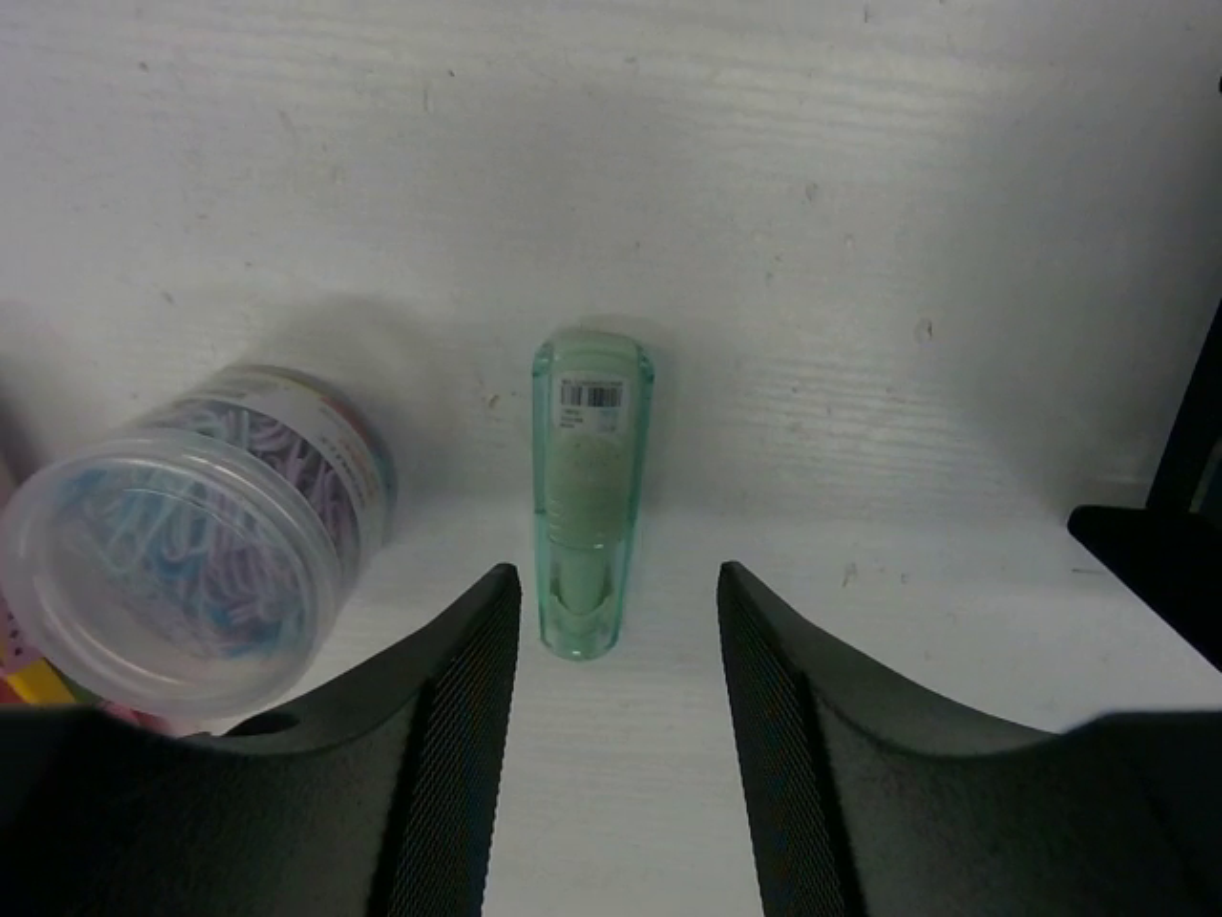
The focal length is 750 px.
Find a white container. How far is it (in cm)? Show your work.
Pixel: (184, 562)
Edges: (139, 421), (286, 689)
Apparent span = sqrt((286 - 139)^2 + (689 - 421)^2) = 306 px
Real span ≈ 5.9 cm
Distance from the camera = focal length * real span / apparent span = 750 * 5.9 / 306 = 14.5 cm
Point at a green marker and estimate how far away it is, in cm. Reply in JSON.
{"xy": [592, 373], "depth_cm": 16.3}
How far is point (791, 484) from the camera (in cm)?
18.6
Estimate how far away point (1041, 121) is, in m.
0.153
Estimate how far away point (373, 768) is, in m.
0.065
